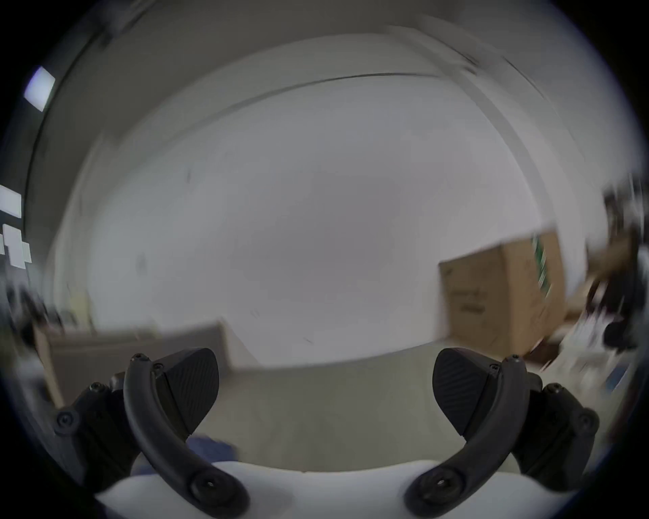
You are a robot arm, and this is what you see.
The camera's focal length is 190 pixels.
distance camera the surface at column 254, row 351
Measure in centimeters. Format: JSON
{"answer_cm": 117.3}
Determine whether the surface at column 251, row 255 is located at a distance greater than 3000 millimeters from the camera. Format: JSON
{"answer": false}
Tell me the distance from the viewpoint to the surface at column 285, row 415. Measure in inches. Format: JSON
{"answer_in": 21.6}
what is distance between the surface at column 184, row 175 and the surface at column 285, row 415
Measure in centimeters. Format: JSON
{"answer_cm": 216.2}
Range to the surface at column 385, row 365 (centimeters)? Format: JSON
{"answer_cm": 90.7}
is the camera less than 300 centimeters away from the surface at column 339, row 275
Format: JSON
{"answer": true}
